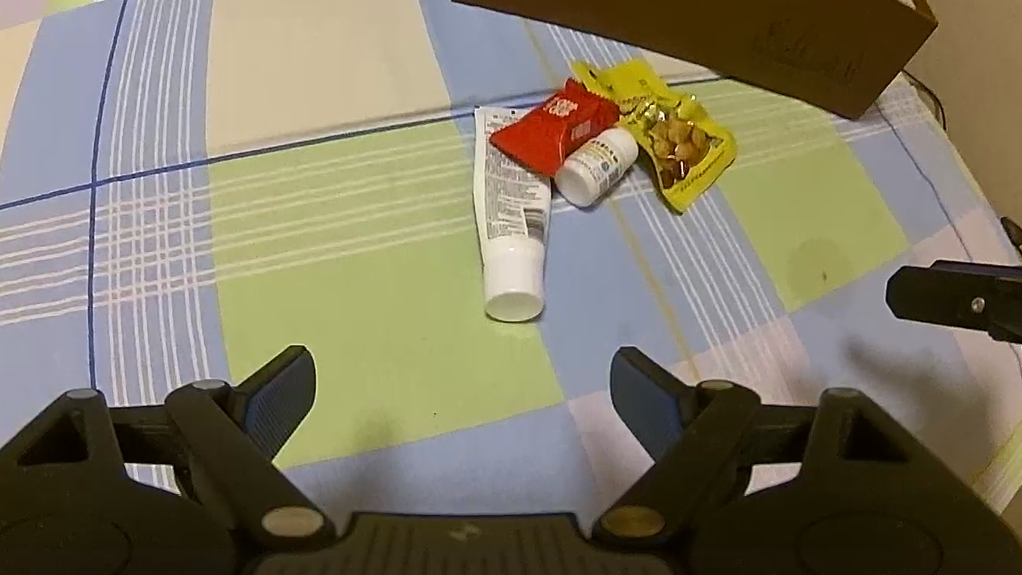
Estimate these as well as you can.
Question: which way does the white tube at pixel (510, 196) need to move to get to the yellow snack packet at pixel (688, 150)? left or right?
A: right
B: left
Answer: A

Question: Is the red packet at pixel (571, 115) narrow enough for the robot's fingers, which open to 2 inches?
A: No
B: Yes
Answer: B

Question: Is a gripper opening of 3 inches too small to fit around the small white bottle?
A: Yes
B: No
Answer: B

